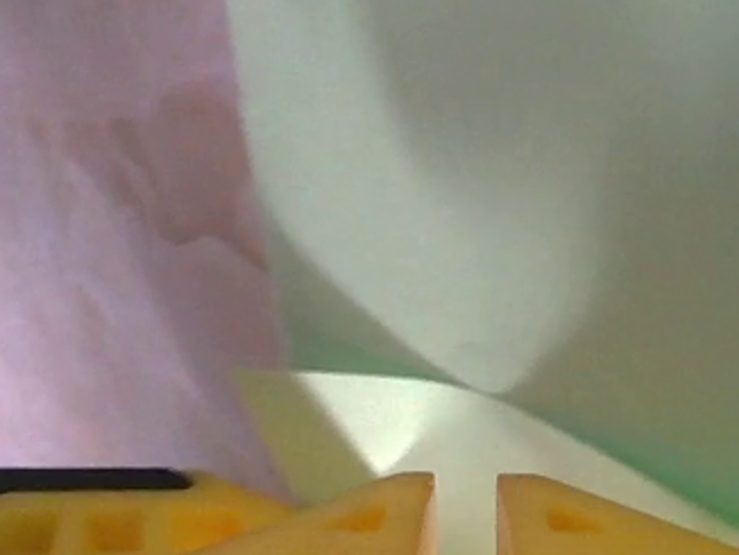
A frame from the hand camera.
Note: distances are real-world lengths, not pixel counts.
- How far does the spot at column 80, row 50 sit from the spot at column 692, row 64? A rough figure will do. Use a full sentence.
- The vector from the spot at column 692, row 64 to the spot at column 80, row 50 has a length of 11 cm.
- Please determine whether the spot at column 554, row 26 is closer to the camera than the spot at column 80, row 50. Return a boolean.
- True
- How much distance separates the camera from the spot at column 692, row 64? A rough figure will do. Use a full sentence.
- The spot at column 692, row 64 is at a depth of 7 cm.
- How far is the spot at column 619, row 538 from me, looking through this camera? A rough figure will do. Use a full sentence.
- The spot at column 619, row 538 is at a depth of 8 cm.
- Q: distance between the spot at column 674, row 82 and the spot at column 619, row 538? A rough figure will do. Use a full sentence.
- The estimated distance from the spot at column 619, row 538 to the spot at column 674, row 82 is 4 cm.
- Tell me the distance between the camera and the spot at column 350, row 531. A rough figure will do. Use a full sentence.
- The spot at column 350, row 531 sits 8 cm from the camera.
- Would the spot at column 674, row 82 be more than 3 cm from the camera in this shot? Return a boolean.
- True
